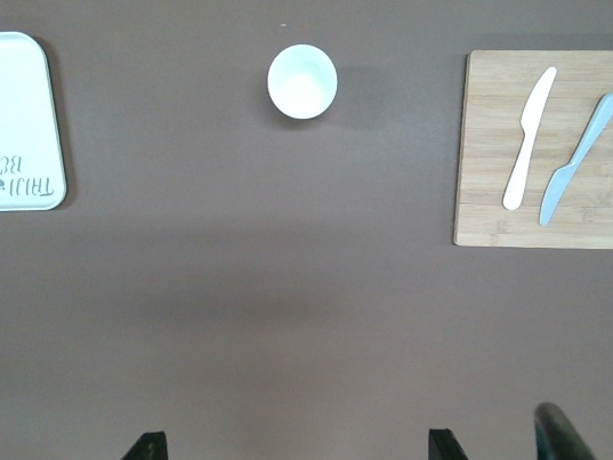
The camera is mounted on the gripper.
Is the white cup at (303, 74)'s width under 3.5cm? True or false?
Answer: false
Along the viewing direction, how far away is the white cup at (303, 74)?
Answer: It's about 49.8cm away.
